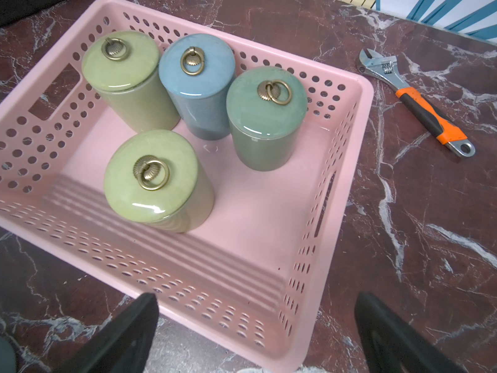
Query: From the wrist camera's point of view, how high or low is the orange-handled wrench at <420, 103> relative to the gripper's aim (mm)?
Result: 51 mm up
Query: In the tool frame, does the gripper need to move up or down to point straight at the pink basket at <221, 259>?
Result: Down
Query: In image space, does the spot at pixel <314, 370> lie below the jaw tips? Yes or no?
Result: Yes
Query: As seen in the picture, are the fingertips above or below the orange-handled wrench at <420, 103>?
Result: Below
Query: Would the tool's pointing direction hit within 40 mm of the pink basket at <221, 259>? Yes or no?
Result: No
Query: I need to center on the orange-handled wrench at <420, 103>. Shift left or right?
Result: Right
